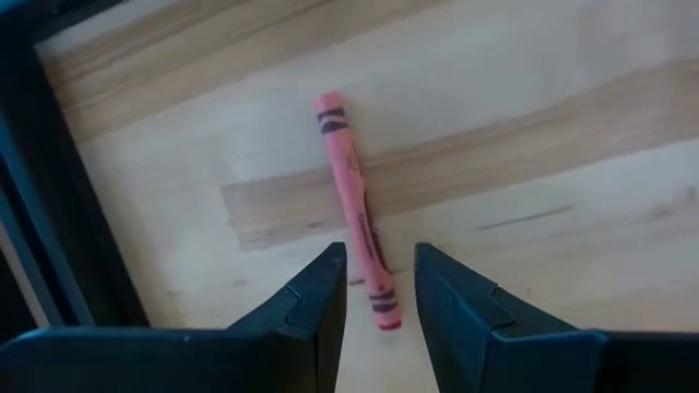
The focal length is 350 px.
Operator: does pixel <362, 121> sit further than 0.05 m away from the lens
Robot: yes
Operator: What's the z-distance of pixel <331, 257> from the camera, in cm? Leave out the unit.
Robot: 9.1
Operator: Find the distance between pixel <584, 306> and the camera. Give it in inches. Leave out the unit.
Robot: 4.4
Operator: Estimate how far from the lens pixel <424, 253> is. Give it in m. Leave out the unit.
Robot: 0.095
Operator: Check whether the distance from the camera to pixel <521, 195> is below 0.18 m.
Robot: yes
